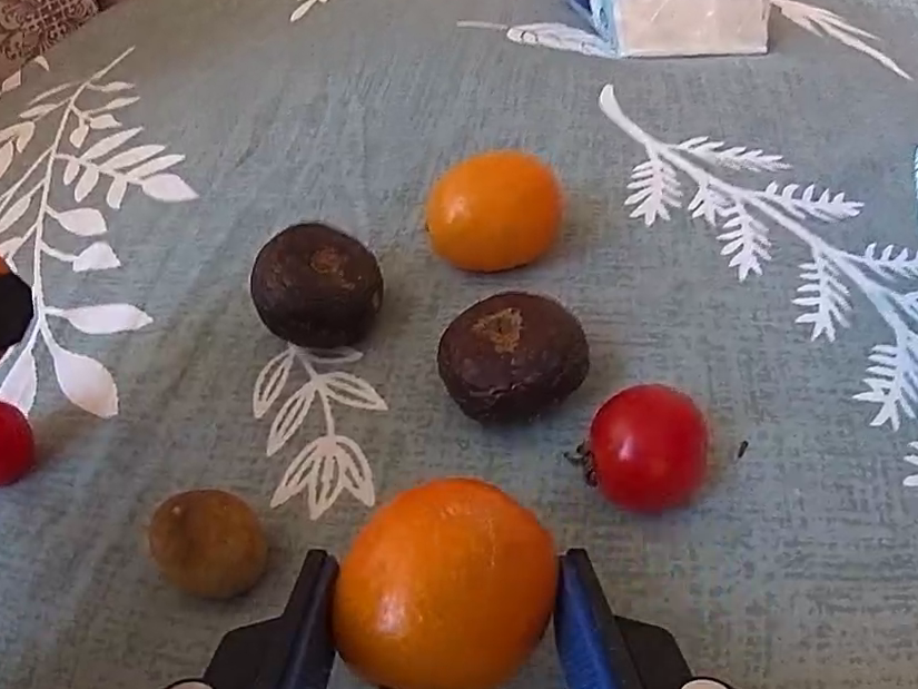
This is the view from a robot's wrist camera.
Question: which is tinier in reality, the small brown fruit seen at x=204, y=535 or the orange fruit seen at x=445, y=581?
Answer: small brown fruit

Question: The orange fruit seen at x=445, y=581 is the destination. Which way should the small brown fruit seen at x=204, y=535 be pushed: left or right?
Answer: right

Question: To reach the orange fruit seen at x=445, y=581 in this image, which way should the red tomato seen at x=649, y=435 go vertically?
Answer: down

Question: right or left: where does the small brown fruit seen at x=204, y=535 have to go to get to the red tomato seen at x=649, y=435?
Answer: right

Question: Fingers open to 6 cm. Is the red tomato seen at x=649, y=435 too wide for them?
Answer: No.

